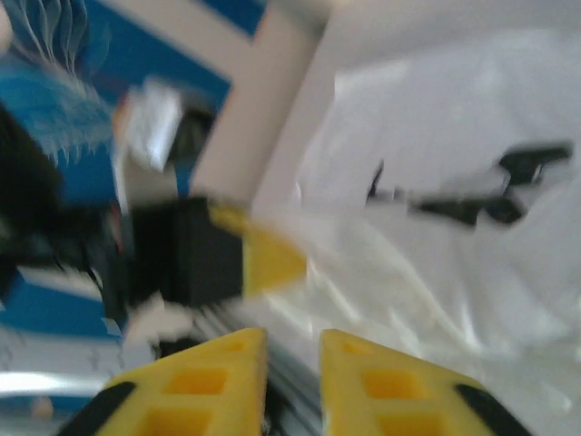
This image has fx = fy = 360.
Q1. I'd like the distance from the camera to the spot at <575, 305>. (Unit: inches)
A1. Around 9.4 in.

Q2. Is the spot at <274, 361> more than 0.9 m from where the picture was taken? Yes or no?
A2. no

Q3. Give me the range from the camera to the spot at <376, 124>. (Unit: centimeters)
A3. About 51.1 cm.

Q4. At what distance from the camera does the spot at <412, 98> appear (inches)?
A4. Depth: 18.4 in.

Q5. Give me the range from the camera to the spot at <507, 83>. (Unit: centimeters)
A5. About 35.6 cm.

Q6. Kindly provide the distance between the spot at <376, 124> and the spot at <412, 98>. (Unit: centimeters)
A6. It's about 6.2 cm.

